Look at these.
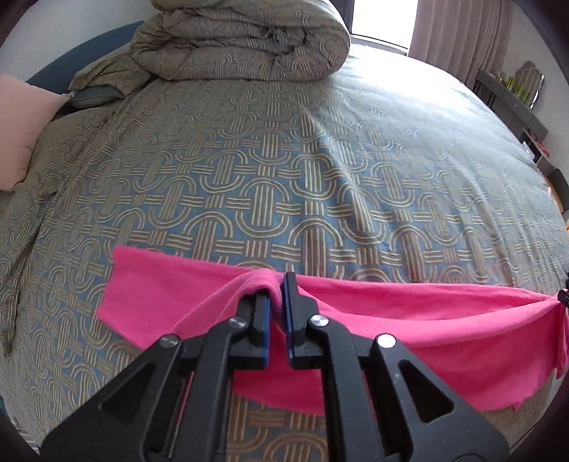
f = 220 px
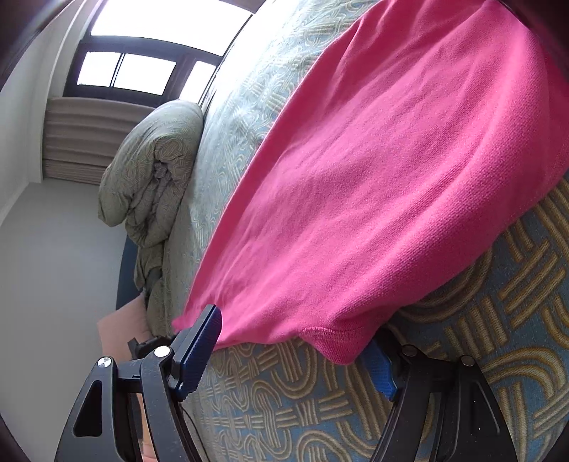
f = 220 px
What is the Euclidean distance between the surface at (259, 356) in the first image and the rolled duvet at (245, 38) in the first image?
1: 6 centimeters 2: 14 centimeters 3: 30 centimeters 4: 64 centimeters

4

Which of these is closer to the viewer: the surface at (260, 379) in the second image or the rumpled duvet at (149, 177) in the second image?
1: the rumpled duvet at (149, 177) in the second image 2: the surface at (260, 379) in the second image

2

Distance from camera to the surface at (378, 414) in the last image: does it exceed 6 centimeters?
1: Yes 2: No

1

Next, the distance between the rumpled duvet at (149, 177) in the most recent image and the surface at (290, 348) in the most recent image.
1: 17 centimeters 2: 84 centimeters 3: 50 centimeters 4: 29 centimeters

2

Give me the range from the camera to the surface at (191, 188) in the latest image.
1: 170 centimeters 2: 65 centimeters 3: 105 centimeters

2

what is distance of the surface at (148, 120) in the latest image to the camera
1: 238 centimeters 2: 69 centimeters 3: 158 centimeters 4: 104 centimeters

2

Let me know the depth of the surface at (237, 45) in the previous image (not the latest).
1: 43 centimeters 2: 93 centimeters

1

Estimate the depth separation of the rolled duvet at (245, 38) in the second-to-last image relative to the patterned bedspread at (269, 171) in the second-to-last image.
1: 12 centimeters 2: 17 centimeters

1

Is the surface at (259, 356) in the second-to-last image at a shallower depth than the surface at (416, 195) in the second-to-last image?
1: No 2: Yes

2

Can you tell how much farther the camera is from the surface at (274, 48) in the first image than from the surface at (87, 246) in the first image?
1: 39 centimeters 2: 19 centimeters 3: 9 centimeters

2

